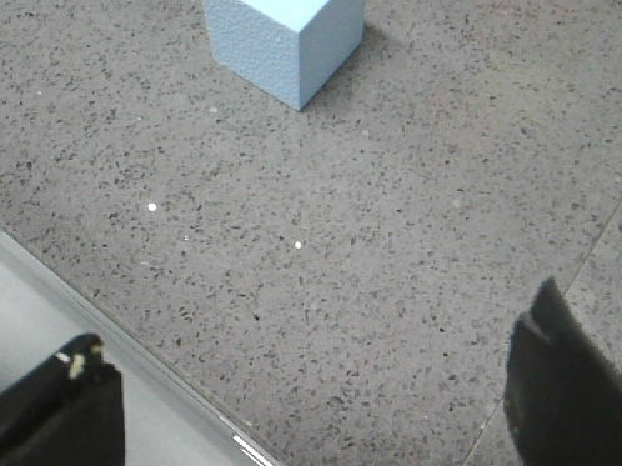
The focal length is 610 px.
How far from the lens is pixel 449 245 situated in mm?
290

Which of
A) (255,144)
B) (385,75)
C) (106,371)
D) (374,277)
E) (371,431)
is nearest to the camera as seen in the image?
(106,371)

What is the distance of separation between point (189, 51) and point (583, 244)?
0.740 ft

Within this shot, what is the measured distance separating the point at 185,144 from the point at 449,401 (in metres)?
0.174

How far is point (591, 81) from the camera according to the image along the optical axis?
333 millimetres

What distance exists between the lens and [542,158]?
0.312m

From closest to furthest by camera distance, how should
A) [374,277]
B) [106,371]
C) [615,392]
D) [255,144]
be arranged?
[615,392] < [106,371] < [374,277] < [255,144]

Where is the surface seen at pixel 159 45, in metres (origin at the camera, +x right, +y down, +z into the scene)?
(-0.085, -0.104, 0.338)

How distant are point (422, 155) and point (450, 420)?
12.7 centimetres

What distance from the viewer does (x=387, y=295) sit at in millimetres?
279

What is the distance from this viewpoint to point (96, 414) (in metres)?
0.106

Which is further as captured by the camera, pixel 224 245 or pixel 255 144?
pixel 255 144

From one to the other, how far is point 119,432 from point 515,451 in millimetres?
185

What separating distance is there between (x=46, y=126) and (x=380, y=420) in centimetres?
21.7

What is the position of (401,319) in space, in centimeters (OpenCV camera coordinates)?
(4.0, 3.8, 27.4)

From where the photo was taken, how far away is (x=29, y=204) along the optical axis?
29.4 cm

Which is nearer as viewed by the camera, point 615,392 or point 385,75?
point 615,392

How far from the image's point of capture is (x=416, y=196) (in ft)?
0.987

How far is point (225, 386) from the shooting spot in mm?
260

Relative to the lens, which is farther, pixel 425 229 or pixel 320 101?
pixel 320 101

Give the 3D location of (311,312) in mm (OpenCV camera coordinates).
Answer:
(0, 35, 274)

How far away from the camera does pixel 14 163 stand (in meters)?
0.303
